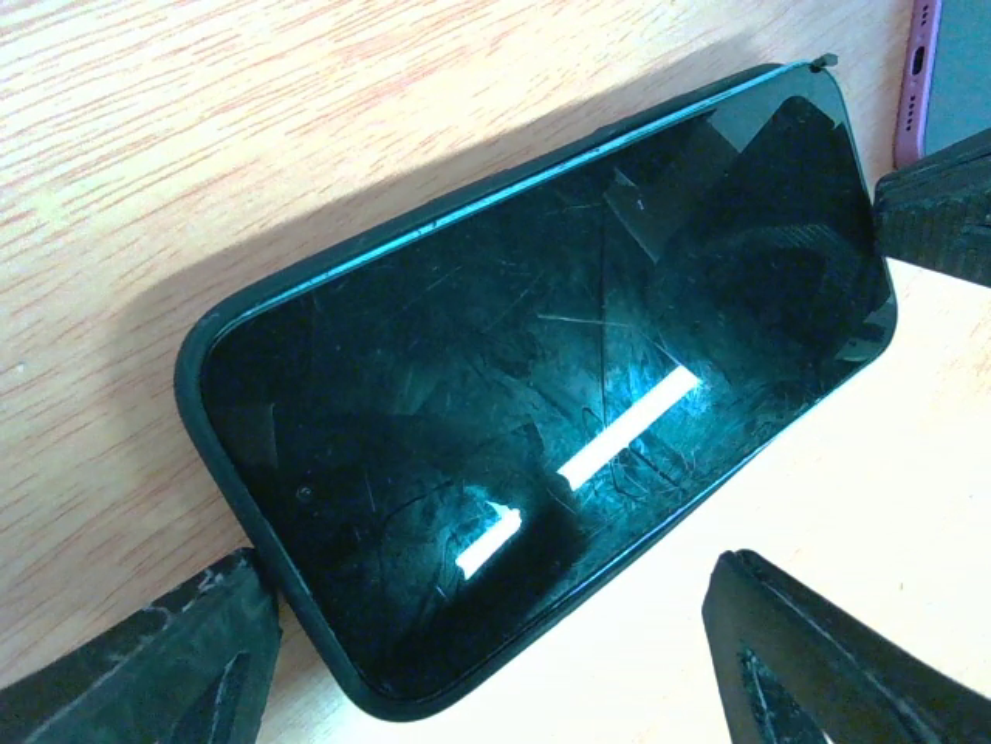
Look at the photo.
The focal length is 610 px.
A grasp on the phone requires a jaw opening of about 3 inches.
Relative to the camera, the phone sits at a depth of 4 inches.
